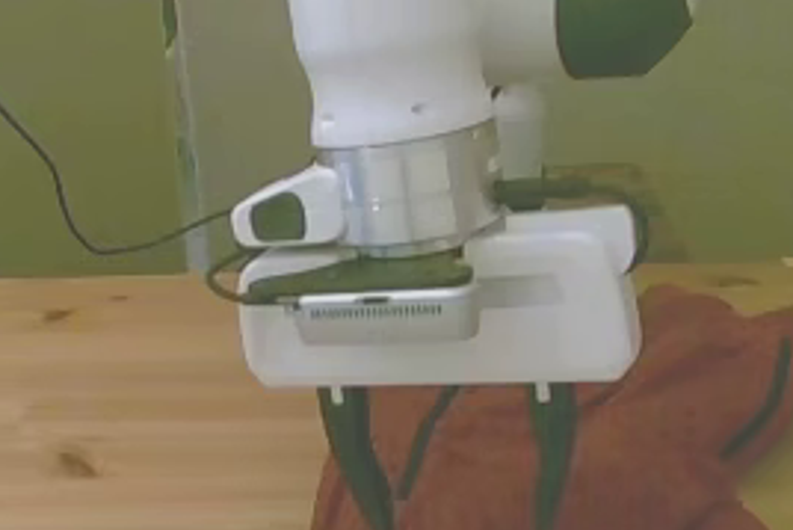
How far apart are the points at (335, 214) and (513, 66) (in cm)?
12.5
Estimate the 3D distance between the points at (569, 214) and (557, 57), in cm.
8.7
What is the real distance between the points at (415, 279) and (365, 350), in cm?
4.7
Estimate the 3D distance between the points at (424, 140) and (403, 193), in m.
0.025
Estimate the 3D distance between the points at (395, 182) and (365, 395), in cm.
13.5
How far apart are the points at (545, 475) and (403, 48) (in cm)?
22.1
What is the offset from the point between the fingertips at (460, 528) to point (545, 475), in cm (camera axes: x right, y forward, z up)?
3.7, -4.4, 3.3
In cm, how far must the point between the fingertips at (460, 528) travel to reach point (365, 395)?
8.9
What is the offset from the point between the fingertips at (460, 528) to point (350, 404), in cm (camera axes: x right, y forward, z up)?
-5.9, -1.5, 6.7
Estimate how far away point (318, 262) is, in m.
0.566
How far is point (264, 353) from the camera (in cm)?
60.9
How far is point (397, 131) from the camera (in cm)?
51.3
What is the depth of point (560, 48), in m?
0.561
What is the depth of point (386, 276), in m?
0.570
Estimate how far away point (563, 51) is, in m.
0.562
